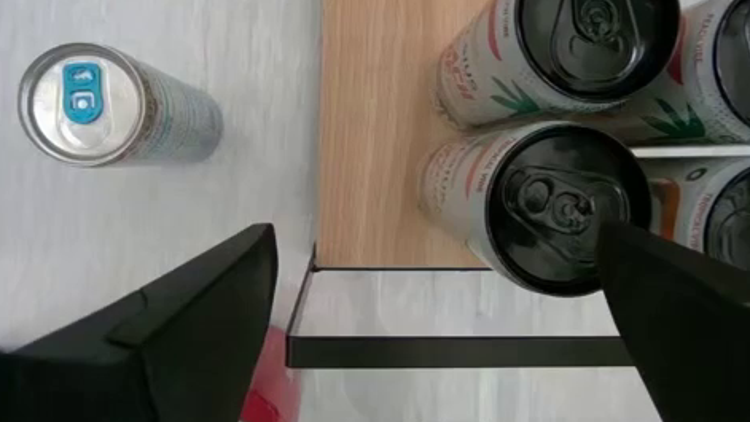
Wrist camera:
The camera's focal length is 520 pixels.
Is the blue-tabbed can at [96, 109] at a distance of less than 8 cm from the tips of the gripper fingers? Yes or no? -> No
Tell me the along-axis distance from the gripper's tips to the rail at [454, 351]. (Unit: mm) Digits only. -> 48
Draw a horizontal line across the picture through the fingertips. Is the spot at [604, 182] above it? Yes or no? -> Yes
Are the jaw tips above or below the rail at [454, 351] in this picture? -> Above
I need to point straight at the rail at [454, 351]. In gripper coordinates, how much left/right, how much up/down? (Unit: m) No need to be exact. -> right 0.01; down 0.07
